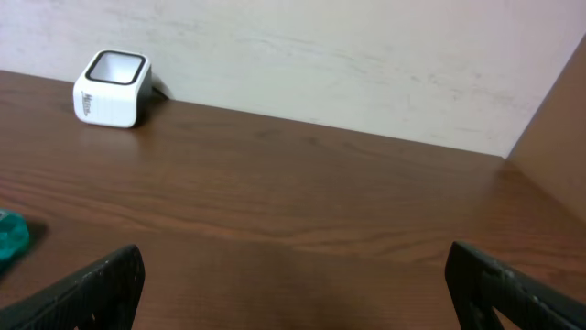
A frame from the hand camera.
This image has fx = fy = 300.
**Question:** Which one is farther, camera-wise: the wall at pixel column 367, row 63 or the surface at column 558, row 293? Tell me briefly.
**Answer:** The wall at pixel column 367, row 63, I'd say.

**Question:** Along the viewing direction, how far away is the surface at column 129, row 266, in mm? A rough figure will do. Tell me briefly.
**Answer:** Roughly 82 mm from the viewpoint.

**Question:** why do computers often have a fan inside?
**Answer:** the fan blows air over the hot parts to keep them from overheating.

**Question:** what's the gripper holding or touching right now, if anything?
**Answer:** it doesn't seem to be holding or touching anything.

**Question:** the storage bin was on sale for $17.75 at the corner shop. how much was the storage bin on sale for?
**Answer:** $17.75

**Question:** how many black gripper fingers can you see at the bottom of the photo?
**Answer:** two

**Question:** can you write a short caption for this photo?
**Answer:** a mostly bare brown wooden tabletop

